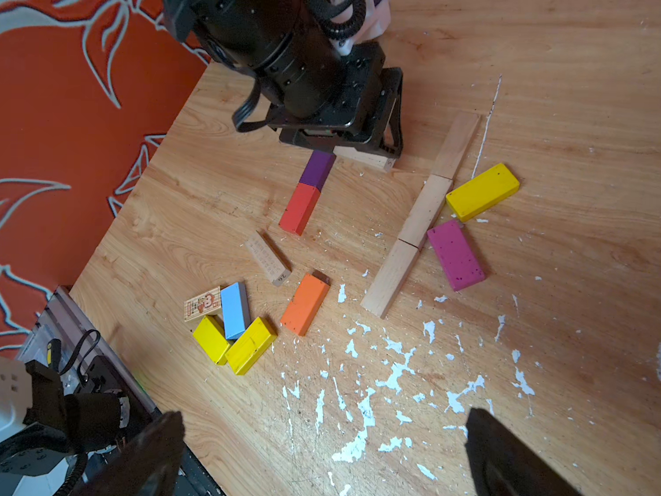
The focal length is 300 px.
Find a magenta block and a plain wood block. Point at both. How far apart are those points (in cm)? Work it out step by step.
Magenta block: pixel (459, 263), depth ≈ 27.8 cm
Plain wood block: pixel (389, 279), depth ≈ 29.9 cm
Offset across the image ≈ 6.4 cm
Depth offset = 29.9 - 27.8 = 2.1 cm
Straight-line distance = √(offset across the image² + depth offset²) = √(6.4² + 2.1²) = 6.7 cm
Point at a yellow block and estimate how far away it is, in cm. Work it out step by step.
Pixel: (494, 184)
Edges: (474, 178), (491, 206)
Size in pixels = √((491 - 474)² + (206 - 178)²) = 33 px
Real size ≈ 3.1 cm
Distance from the camera = focal length × real size / size in pixels = 300 × 3.1 / 33 = 28.2 cm
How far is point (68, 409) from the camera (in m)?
0.328
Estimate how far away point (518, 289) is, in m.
0.264
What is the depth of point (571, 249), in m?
0.258
